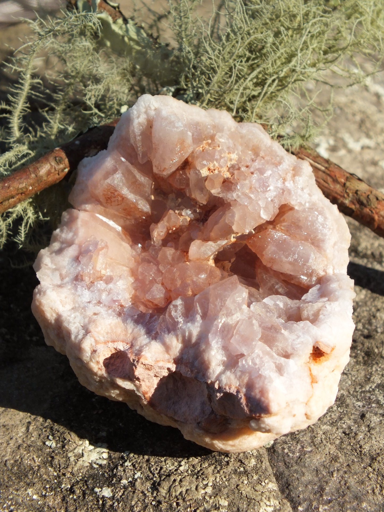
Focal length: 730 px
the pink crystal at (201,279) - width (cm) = 9.5
